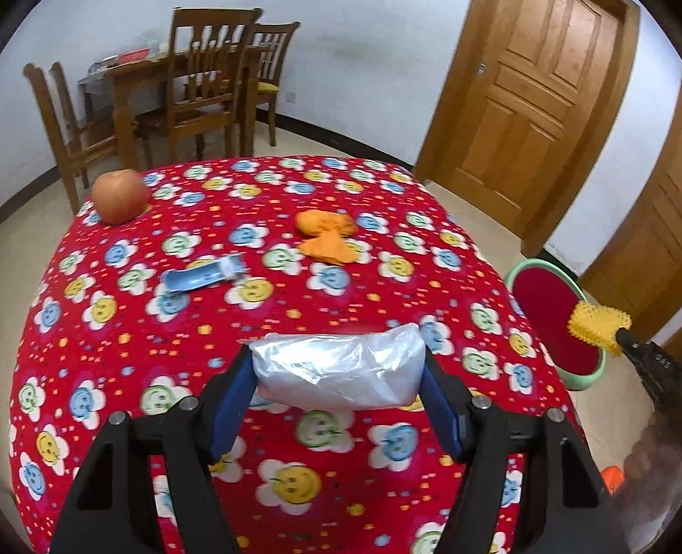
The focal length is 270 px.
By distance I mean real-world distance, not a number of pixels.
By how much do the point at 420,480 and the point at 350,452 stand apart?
0.179ft

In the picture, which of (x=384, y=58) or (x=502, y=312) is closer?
(x=502, y=312)

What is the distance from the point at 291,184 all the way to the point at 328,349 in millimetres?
300

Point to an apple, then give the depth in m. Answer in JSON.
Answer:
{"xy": [120, 196], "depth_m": 0.223}

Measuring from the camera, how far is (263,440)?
0.467 ft

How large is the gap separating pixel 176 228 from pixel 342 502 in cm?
29.3

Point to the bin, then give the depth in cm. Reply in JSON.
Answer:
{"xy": [554, 322], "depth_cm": 42.8}

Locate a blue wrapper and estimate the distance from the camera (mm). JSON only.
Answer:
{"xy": [205, 275], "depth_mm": 212}

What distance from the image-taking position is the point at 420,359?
0.100 m

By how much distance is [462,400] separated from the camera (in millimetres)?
75

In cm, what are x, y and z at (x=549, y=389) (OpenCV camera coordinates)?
(21.4, 11.5, 20.0)

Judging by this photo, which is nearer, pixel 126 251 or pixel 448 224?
pixel 126 251

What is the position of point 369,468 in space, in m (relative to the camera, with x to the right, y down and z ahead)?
(0.018, 0.122, 0.142)

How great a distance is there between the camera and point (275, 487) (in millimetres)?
123

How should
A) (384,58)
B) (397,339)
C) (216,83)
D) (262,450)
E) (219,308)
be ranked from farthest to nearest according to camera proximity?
(384,58) > (216,83) > (219,308) > (262,450) > (397,339)

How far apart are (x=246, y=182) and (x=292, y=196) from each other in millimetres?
72

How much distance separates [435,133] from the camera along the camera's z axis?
1401 mm

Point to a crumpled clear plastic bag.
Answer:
(342, 368)

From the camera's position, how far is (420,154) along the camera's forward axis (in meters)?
1.544

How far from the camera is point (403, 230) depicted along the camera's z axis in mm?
325

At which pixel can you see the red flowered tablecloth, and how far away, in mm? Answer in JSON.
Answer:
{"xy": [298, 304], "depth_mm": 221}

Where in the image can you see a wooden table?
[142, 70]

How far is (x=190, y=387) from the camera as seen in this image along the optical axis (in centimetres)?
15.6
